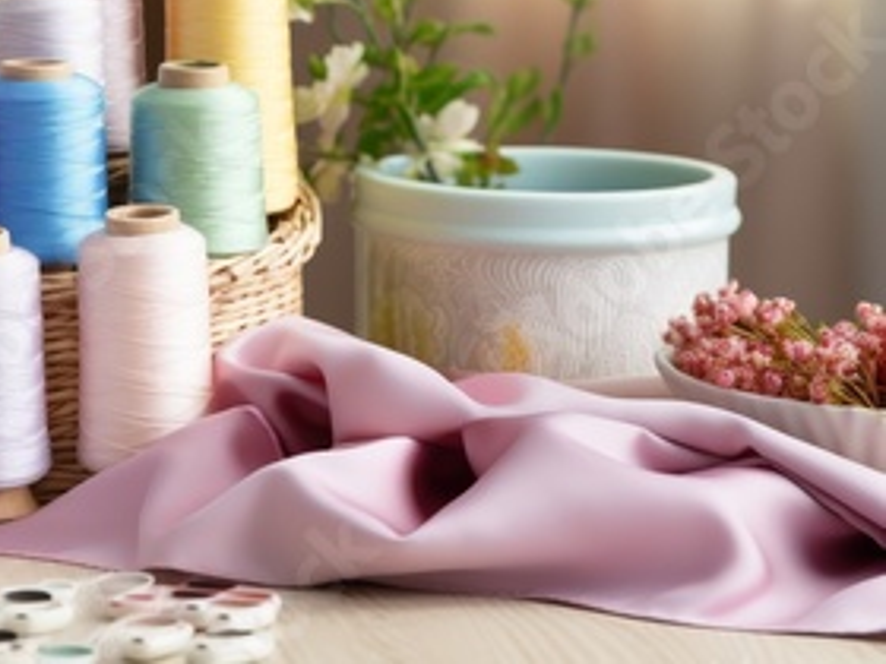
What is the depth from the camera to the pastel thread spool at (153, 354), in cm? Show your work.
Opposite edges: (131, 203), (131, 455)
Real size across the view ≈ 8.3 cm
Apparent size = 455 - 203 = 252 px
Focal length ≈ 3970 px
Distance from the camera = focal length × real size / apparent size = 3970 × 8.3 / 252 = 130.8 cm
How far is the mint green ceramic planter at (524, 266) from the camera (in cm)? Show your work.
Opposite edges: (356, 266), (730, 266)
Real size across the view ≈ 13.1 cm
Apparent size = 730 - 356 = 374 px
Distance from the camera = focal length × real size / apparent size = 3970 × 13.1 / 374 = 139.1 cm
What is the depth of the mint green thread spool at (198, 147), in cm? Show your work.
Opposite edges: (209, 61), (209, 255)
Real size across the view ≈ 6.6 cm
Apparent size = 255 - 61 = 194 px
Distance from the camera = focal length × real size / apparent size = 3970 × 6.6 / 194 = 135.1 cm
